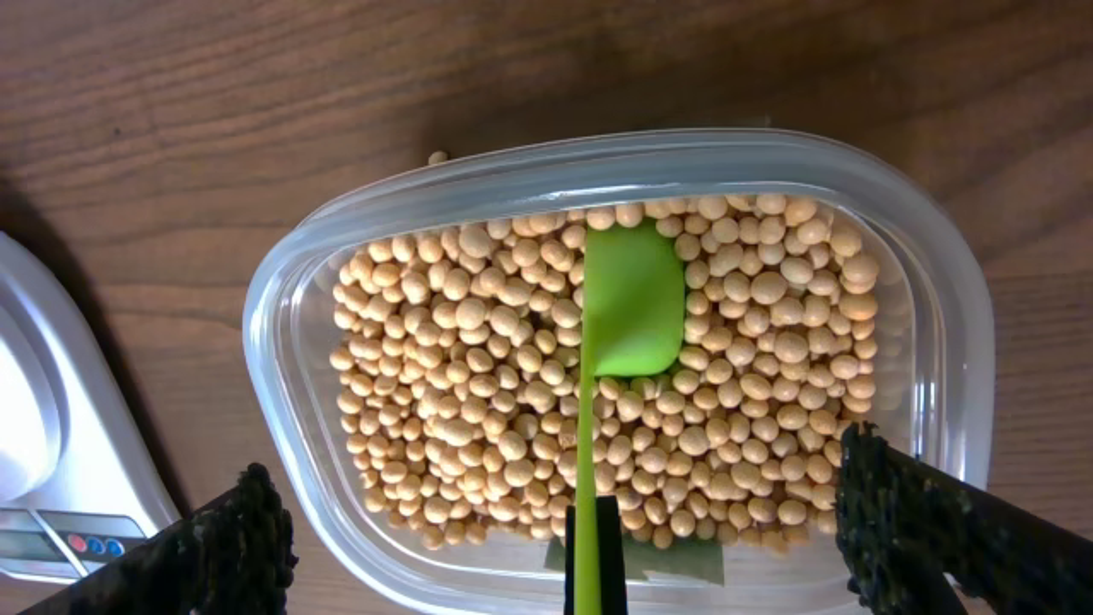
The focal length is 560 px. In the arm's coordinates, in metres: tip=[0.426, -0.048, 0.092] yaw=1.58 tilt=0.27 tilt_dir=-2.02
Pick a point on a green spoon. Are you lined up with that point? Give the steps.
Green spoon: at (632, 339)
Where the gripper would land: (590, 381)
Offset right in the picture ~ 0.010 m
Offset up in the picture ~ 0.014 m
Picture right, in the arm's axes = (cos(yaw), sin(yaw)) = (cos(1.58), sin(1.58)) = (-0.009, 1.000)
Picture up, in the arm's axes = (-sin(yaw), cos(yaw)) = (-1.000, -0.009)
Move = offset right * picture right + offset up * picture up = 0.010 * (-0.009, 1.000) + 0.014 * (-1.000, -0.009) = (-0.014, 0.010) m
New position = tip + move = (0.426, -0.048) + (-0.014, 0.010) = (0.412, -0.038) m
Length of the move = sqrt((-0.014)**2 + 0.010**2) = 0.017 m
Lined up (within 0.02 m)? 0.017 < 0.02, so yes
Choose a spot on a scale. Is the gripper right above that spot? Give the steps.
Scale: at (86, 501)
Where the gripper would land: (590, 381)
Offset right in the picture ~ -0.255 m
Offset up in the picture ~ -0.113 m
Picture right, in the arm's axes = (cos(yaw), sin(yaw)) = (cos(1.58), sin(1.58)) = (-0.009, 1.000)
Picture up, in the arm's axes = (-sin(yaw), cos(yaw)) = (-1.000, -0.009)
Move = offset right * picture right + offset up * picture up = -0.255 * (-0.009, 1.000) + (-0.113) * (-1.000, -0.009) = (0.115, -0.254) m
New position = tip + move = (0.426, -0.048) + (0.115, -0.254) = (0.541, -0.302) m
Length of the move = sqrt(0.115**2 + (-0.254)**2) = 0.279 m
Lined up (within 0.02 m)? 0.279 >= 0.02, so no
